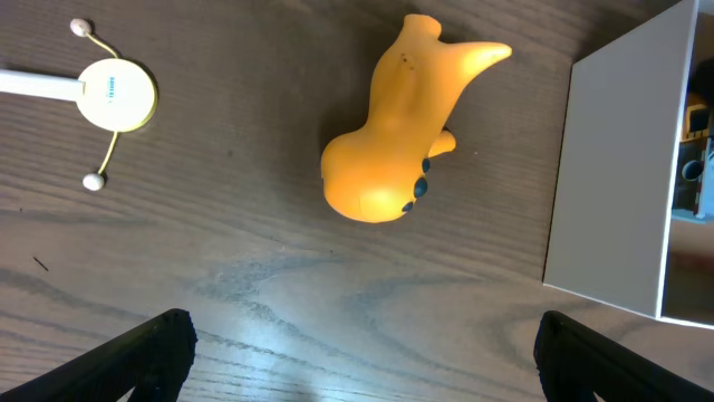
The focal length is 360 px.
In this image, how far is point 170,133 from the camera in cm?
26.2

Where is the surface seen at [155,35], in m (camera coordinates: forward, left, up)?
(0.263, 0.150, 0.122)

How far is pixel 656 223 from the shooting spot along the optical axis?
195 millimetres

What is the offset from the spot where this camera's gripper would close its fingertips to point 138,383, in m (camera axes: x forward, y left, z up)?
(-0.016, 0.048, -0.006)

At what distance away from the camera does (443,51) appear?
0.743ft

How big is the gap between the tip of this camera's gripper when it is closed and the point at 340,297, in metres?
0.18

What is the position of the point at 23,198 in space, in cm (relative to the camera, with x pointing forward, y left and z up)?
(24.9, 23.3, 0.2)

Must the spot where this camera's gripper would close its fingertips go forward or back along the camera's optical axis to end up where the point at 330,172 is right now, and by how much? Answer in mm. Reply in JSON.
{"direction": "forward", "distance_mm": 131}

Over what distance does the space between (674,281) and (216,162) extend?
386mm

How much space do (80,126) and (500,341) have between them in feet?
1.16

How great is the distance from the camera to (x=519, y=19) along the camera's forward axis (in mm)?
298

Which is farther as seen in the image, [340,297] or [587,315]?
[587,315]

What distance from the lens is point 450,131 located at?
288mm

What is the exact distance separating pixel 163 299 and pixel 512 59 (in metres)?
0.33

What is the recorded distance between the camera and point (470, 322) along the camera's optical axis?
284 millimetres

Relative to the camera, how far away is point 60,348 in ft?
0.81

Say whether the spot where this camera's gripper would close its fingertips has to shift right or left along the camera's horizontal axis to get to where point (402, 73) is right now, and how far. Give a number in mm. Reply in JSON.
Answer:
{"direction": "right", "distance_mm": 26}

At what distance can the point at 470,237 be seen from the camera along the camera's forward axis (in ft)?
0.94

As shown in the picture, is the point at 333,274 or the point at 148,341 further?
the point at 333,274

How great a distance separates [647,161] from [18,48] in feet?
1.37

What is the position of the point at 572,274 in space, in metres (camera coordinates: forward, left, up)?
(0.256, -0.151, -0.052)

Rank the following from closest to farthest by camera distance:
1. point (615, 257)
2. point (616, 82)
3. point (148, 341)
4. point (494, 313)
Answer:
point (148, 341)
point (615, 257)
point (616, 82)
point (494, 313)

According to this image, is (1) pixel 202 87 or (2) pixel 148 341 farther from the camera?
(1) pixel 202 87

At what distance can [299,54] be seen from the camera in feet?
0.90

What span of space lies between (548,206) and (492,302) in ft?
0.30

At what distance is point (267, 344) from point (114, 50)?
0.788 ft

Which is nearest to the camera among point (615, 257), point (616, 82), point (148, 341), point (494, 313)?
point (148, 341)
